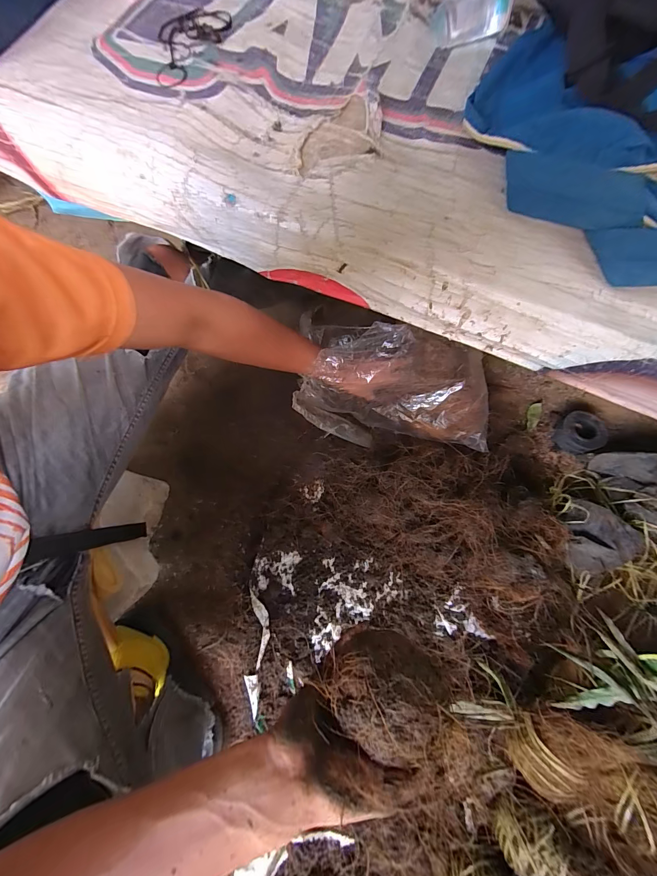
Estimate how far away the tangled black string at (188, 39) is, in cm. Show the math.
Opposite edges: (225, 11), (167, 69)
Actual size ≈ 11.5 cm
Apparent size = √((225 - 167)² + (69 - 11)²) = 82 px
Focal length ≈ 330 px
Depth = focal length × actual size / apparent size = 330 × 11.5 / 82 = 46.3 cm
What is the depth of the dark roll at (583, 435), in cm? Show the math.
Opposite edges: (551, 436), (609, 436)
Actual size ≈ 11.6 cm
Apparent size = 609 - 551 = 58 px
Depth = focal length × actual size / apparent size = 330 × 11.6 / 58 = 66.0 cm
